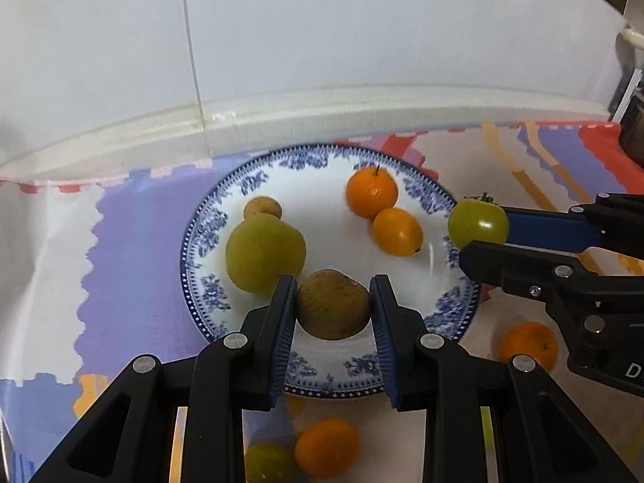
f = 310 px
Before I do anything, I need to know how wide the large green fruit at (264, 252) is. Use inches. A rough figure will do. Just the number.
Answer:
2
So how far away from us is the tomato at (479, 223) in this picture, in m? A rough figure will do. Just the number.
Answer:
0.12
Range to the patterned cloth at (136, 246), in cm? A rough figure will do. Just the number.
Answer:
21
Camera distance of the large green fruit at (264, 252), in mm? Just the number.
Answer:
169
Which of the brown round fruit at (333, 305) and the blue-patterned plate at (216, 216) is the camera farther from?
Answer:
blue-patterned plate
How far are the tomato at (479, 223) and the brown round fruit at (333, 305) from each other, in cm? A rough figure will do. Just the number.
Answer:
7
